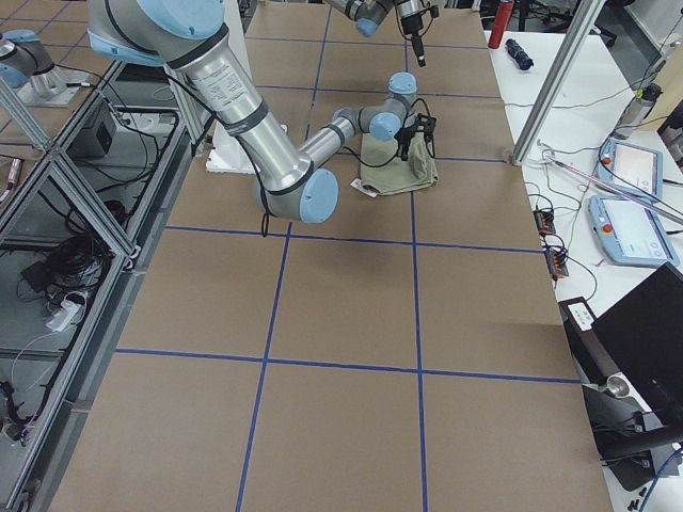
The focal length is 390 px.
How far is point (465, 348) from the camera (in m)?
1.042
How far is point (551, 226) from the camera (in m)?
1.374
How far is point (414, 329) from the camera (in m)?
1.069
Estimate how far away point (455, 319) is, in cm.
109.1
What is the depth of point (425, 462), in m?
0.889
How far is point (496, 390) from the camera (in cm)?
98.1
